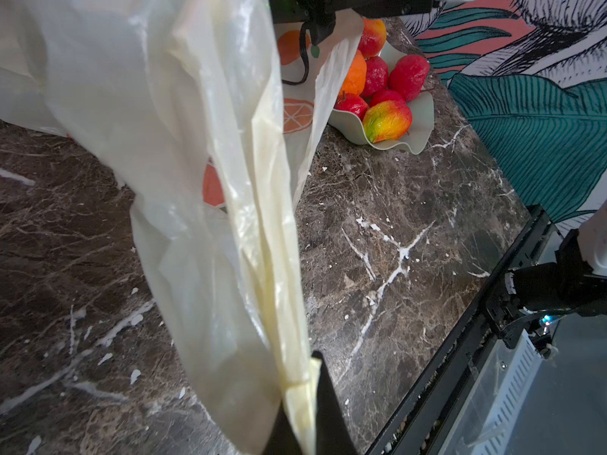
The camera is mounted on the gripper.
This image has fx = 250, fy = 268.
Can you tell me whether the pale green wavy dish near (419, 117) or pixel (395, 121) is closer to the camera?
Pixel (395, 121).
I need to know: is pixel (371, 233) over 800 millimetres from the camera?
Nope.
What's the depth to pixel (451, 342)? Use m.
0.329 metres.
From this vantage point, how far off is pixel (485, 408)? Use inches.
12.2 inches.
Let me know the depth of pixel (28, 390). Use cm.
16.4 centimetres.
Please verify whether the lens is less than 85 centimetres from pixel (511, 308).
Yep.
